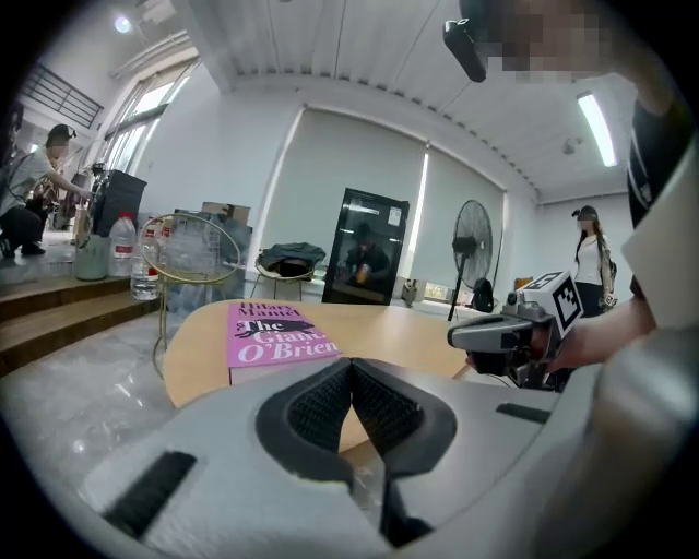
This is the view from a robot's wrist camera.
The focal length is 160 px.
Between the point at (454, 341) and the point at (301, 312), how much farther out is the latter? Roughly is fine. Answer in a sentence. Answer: My estimate is 0.3 metres.
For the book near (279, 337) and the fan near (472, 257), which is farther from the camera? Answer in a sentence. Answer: The fan is the more distant one.
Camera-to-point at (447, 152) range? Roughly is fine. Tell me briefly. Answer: Roughly 1.9 metres from the viewpoint.
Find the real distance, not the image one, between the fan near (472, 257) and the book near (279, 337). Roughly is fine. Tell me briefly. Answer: Best guess: 1.7 metres.
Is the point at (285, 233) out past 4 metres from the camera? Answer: no
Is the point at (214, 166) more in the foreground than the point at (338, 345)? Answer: no
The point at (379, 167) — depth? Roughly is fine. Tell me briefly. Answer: About 1.8 metres.
